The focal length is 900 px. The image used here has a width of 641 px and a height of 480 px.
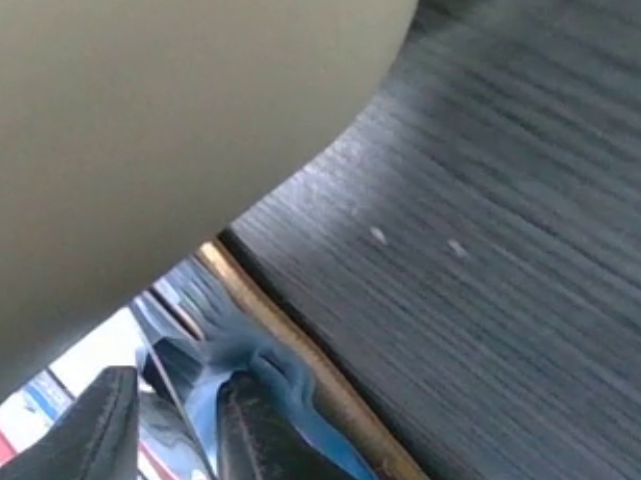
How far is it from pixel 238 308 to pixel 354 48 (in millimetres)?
82

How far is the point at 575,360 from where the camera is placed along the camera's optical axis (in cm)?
8.5

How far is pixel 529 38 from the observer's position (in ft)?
0.217

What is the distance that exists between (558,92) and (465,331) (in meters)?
0.034

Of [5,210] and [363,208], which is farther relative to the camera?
[363,208]

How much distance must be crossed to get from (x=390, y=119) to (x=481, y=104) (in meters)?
0.012

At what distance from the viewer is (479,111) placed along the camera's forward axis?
75 mm

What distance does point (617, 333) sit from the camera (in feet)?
0.256

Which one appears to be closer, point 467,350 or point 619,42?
point 619,42

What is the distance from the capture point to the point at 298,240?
0.112 metres

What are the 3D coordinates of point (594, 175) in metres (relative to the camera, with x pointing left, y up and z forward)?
(-0.020, 0.005, 0.070)

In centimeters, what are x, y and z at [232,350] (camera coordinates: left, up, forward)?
(1.5, -1.8, 14.5)

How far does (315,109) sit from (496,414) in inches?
2.03

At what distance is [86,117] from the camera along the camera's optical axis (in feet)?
0.153

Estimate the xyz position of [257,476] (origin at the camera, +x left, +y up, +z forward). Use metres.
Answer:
(0.007, -0.025, 0.094)

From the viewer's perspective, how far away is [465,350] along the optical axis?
9.8 centimetres

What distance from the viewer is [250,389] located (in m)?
0.128

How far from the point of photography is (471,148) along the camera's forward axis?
0.078 m

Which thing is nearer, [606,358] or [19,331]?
[19,331]

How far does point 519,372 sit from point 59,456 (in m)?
0.050
